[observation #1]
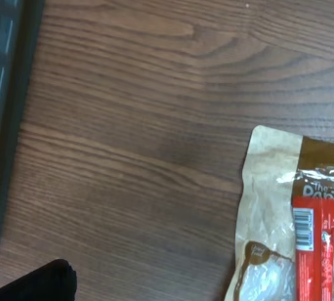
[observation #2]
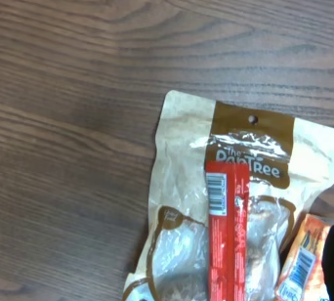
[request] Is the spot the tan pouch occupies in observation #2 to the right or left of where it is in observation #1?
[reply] Left.
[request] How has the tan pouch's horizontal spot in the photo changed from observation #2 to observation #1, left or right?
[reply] Right.
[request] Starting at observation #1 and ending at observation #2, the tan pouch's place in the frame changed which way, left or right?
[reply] Left.
